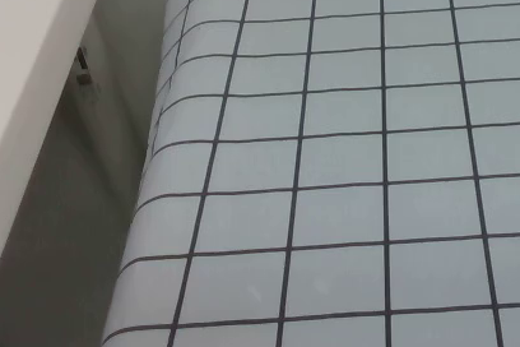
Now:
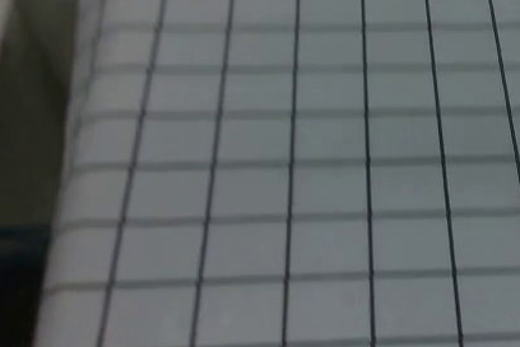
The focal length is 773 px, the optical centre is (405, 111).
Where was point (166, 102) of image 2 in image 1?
[251, 83]
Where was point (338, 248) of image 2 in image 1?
[444, 207]
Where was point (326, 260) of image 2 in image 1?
[432, 220]
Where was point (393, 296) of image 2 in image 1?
[513, 252]
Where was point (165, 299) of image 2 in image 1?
[252, 263]
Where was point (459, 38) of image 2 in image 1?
out of view
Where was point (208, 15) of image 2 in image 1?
[289, 11]
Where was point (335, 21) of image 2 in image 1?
[422, 6]
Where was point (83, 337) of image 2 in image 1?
[161, 304]
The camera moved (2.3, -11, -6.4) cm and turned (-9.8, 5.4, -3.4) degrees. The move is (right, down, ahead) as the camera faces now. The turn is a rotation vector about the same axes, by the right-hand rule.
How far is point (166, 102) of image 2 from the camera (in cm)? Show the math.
Match in image 1: (251, 83)
Lens distortion: small
With the camera's turn undone = (251, 83) rotated by (9.8, -5.4, 3.4) degrees = (175, -66)
Disparity in y = -66 - 102 = -168 px
Pixels from centre = -66 - 111 = -177 px
Depth = (focal length * move down - pixels from centre * move ahead) / disparity = (773 * (-11) - (-177) * (-6.4)) / (-168) = (-8503 - 1132.8) / (-168) = -9635.8 / (-168) = 57.4 cm
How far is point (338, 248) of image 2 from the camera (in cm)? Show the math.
Match in image 1: (444, 207)
Lens distortion: small
With the camera's turn undone = (444, 207) rotated by (9.8, -5.4, 3.4) degrees = (369, 74)
Disparity in y = 74 - 248 = -174 px
Pixels from centre = 74 - 111 = -37 px
Depth = (focal length * move down - pixels from centre * move ahead) / disparity = (773 * (-11) - (-37) * (-6.4)) / (-174) = (-8503 - 236.8) / (-174) = -8739.8 / (-174) = 50.2 cm
